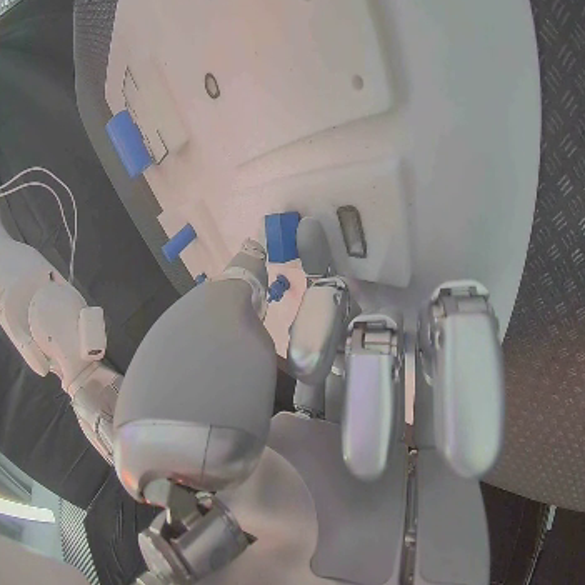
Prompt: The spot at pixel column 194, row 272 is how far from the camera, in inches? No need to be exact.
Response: 13 inches.

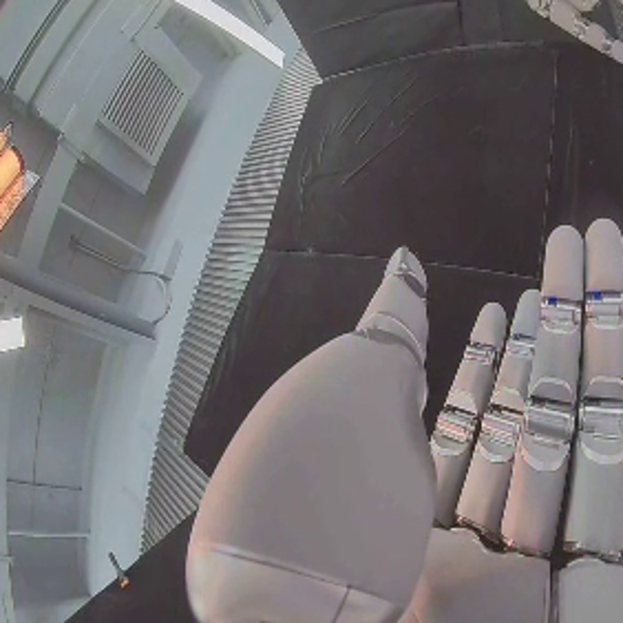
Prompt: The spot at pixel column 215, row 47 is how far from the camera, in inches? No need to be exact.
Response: 83 inches.

